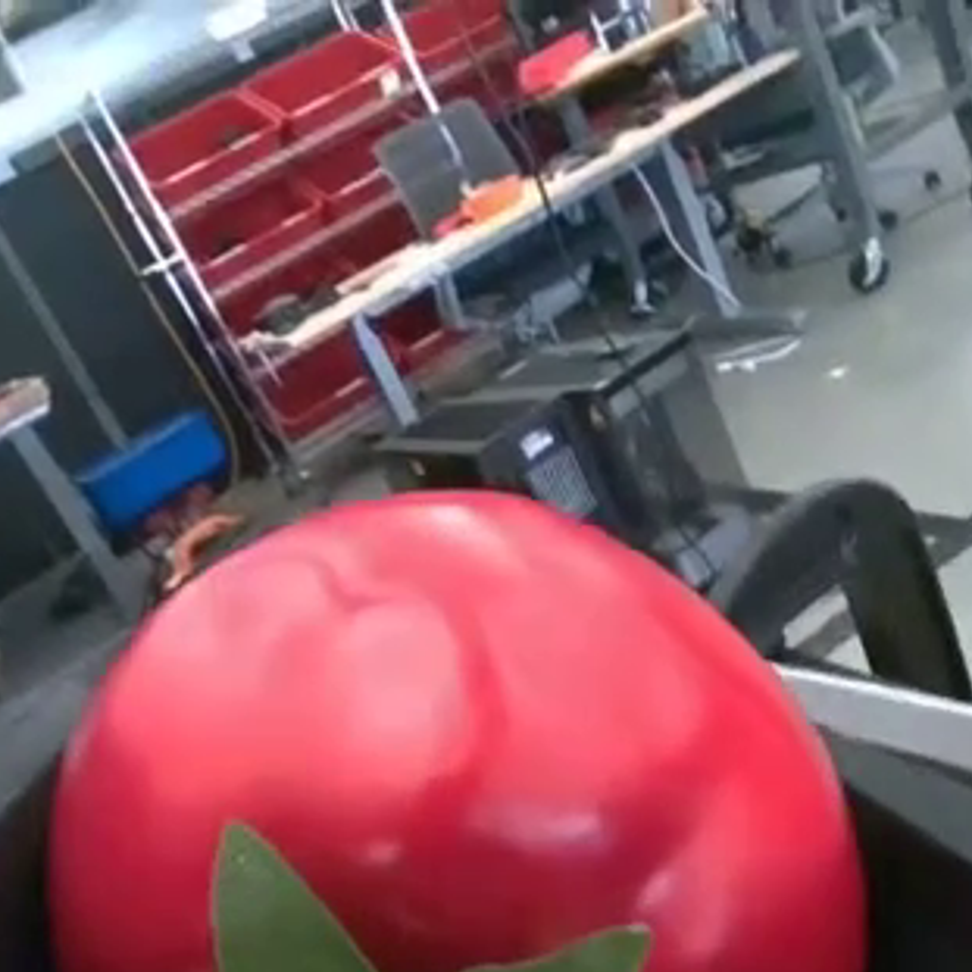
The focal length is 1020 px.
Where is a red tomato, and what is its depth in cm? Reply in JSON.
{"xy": [435, 689], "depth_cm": 6.9}
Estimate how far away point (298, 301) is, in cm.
319.6
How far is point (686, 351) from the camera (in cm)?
187.6
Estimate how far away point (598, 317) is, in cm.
352.8
